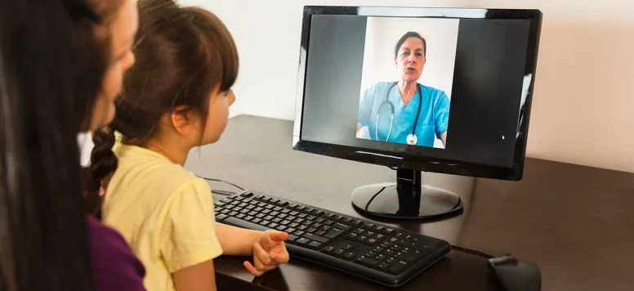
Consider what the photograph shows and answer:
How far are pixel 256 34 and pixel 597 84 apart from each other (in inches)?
36.4

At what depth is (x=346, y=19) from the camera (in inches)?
49.7

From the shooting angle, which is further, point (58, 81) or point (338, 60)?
point (338, 60)

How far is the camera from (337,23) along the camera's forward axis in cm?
127

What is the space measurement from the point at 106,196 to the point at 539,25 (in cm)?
77

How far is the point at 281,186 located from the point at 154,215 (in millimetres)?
470

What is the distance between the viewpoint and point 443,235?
3.54 ft

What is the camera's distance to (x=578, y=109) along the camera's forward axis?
55.7 inches

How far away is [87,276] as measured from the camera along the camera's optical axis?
1.78ft

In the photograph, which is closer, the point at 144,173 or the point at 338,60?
the point at 144,173

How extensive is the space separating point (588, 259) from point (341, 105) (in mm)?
534

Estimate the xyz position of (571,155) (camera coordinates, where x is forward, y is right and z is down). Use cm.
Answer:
(146, 58, 2)

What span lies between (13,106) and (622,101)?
4.13ft

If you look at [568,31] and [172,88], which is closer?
[172,88]

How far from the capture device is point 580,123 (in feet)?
4.67

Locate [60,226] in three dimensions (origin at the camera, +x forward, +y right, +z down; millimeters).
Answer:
(507, -204, 65)

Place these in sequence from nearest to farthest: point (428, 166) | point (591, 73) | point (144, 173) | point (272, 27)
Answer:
point (144, 173), point (428, 166), point (591, 73), point (272, 27)

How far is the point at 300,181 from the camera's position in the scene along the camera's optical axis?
4.45 ft

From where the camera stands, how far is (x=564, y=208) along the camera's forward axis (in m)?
1.20

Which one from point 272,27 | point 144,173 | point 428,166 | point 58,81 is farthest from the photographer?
point 272,27

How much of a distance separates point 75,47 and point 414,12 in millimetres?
808

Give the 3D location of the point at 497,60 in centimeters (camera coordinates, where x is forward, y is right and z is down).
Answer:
(113, 32, -15)

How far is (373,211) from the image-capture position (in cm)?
117
